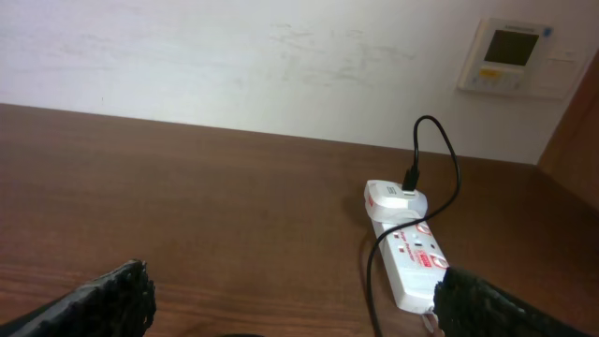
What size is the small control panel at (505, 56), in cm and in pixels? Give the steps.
Physical size ≈ 12.7 cm
Opposite edges: (500, 92), (510, 21)
Size in pixels = √((510 − 500)² + (92 − 21)²) = 72 px
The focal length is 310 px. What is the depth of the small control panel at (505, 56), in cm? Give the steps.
Depth = focal length × physical size ÷ size in pixels = 310 × 12.7 ÷ 72 = 54.7 cm
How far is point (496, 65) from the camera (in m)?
0.566
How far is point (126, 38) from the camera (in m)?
0.541
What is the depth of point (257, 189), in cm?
44.5
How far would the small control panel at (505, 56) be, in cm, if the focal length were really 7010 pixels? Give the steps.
Depth = focal length × physical size ÷ size in pixels = 7010 × 12.7 ÷ 72 = 1236.5 cm
